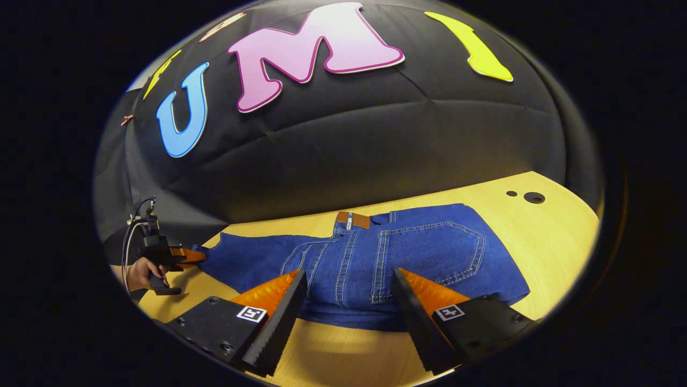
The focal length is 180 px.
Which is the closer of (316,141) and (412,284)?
(412,284)

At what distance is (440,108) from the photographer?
9.52 inches

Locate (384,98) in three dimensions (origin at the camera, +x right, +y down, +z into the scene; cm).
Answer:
(7.0, -19.9, 24.9)

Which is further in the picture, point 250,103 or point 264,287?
point 250,103

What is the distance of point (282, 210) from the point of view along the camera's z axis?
44.8cm

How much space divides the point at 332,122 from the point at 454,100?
0.806ft

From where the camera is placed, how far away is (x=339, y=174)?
1.156 feet

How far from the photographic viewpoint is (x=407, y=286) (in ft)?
0.350

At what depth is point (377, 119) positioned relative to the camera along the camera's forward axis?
27.5 centimetres

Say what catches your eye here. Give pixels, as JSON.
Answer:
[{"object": "jeans", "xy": [375, 258]}, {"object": "wooden table", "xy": [557, 226]}]

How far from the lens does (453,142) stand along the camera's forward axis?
0.276 m

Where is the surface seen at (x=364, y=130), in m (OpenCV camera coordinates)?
(0.037, -0.140, 0.291)

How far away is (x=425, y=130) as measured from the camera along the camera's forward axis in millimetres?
274

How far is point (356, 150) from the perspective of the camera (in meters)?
0.317

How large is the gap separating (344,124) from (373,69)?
0.446 ft

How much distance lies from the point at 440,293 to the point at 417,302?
0.021m

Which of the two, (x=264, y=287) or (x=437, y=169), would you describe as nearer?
(x=264, y=287)

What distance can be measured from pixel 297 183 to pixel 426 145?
29.2cm
